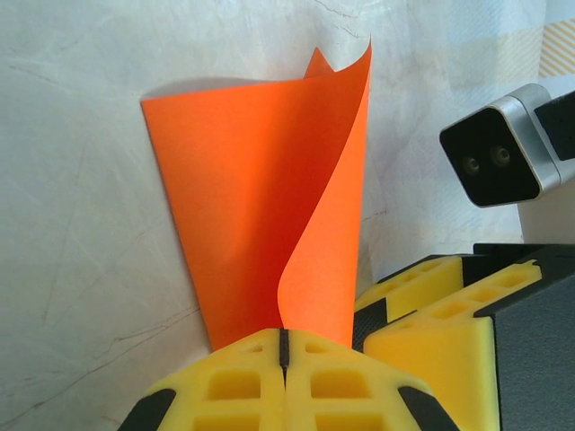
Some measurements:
| the orange paper near (261, 206) camera distance | 9.8 cm. |
| closer to camera (the surface at (531, 137) vs the surface at (459, 330)) | The surface at (459, 330). |
| camera-to-surface at (274, 152) distance | 10.1 cm. |
| less depth (the surface at (424, 105) vs the surface at (158, 180)) | The surface at (158, 180). |
| the surface at (535, 25) compared to the surface at (48, 179), nearer | The surface at (48, 179). |
| estimated 3D distance, the orange paper near (261, 206) to the surface at (459, 330) | 6.6 cm. |
